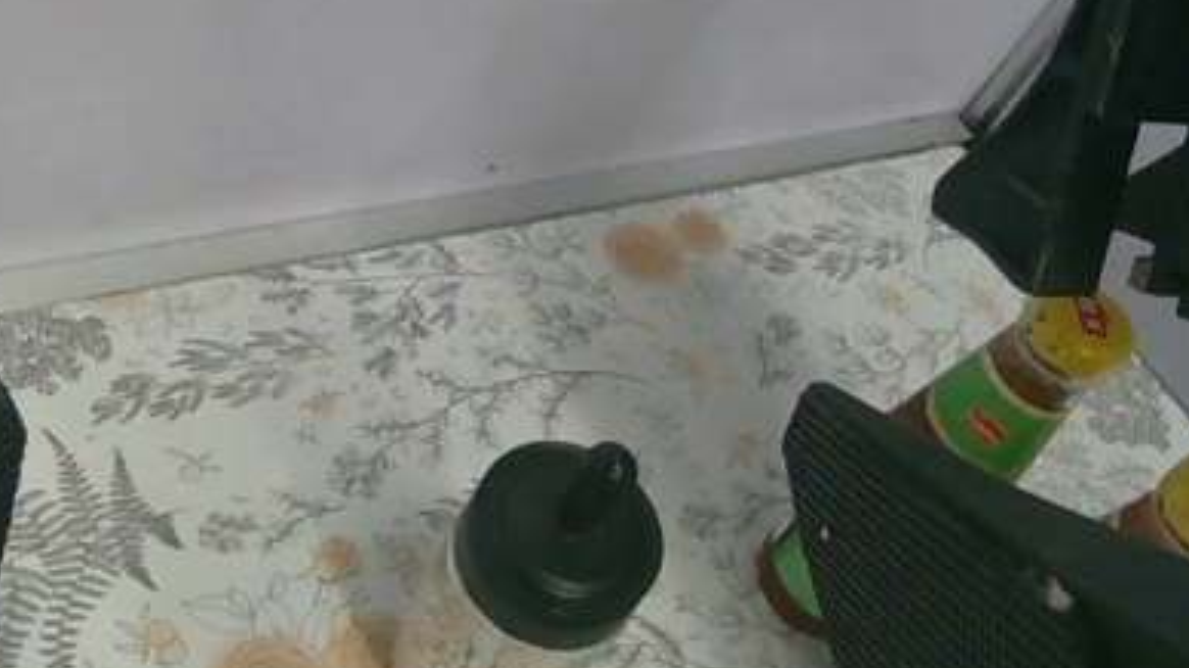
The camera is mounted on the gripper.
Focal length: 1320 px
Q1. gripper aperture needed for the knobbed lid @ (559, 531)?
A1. approximately 2.5 in

